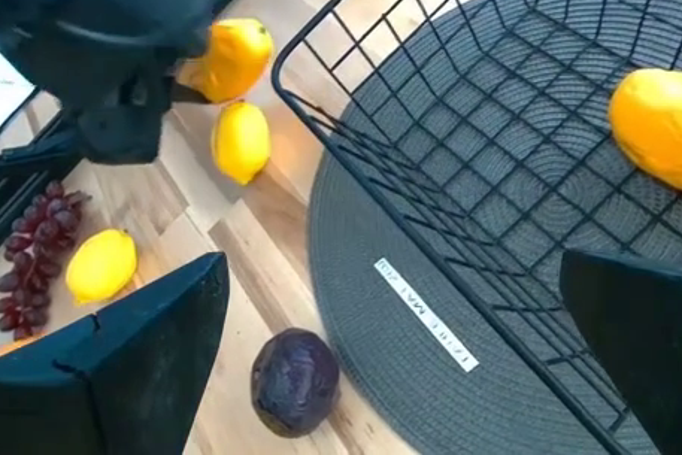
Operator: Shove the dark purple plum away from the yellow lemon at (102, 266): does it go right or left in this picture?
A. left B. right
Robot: B.
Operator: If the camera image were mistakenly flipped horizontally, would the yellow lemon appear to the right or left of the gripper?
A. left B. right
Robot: B.
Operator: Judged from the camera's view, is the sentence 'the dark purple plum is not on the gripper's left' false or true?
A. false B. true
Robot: A.
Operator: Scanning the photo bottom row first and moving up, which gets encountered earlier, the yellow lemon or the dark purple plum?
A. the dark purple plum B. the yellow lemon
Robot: A.
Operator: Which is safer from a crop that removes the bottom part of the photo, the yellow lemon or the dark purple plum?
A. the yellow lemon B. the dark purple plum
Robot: A.
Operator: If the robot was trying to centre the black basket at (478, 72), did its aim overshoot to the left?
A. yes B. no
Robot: A.
